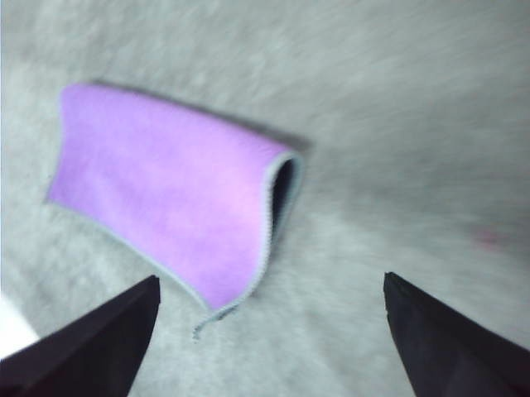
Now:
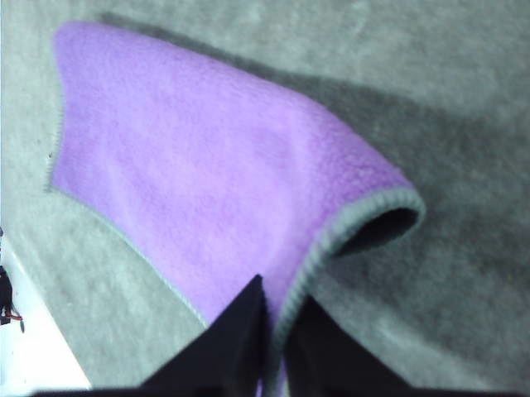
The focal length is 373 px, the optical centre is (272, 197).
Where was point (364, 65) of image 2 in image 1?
[257, 105]
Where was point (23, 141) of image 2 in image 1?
[11, 177]
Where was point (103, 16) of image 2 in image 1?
[95, 81]
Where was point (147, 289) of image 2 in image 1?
[123, 269]
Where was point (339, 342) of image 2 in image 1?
on the gripper
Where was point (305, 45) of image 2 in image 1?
[228, 96]
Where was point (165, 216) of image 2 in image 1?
[140, 207]
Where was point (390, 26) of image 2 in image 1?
[267, 86]
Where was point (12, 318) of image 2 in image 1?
out of view
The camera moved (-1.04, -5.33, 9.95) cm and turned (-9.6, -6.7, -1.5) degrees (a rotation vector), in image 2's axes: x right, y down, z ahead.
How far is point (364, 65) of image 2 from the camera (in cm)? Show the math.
Match in image 1: (257, 105)
Lens distortion: small
Without the rotation = (257, 105) rotated by (9.6, 6.7, 1.5) degrees = (305, 35)
Disparity in x = 305 − 364 = -59 px
Pixels from centre = 305 − 272 = 33 px
Depth = (focal length × move right − pixels from centre × move ahead) / disparity = (373 × (-1.04) − 33 × 9.95) / (-59) = (-387.92 − 328.35) / (-59) = -716.27 / (-59) = 12.1 cm
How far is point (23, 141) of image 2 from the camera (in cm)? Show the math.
Match in image 1: (11, 177)
Lens distortion: small
Without the rotation = (11, 177) rotated by (9.6, 6.7, 1.5) degrees = (68, 111)
Disparity in x = 68 − 23 = 45 px
Pixels from centre = 68 − 272 = -204 px
Depth = (focal length × move right − pixels from centre × move ahead) / disparity = (373 × (-1.04) − (-204) × 9.95) / 45 = (-387.92 − (-2029.8)) / 45 = 1641.88 / 45 = 36.5 cm
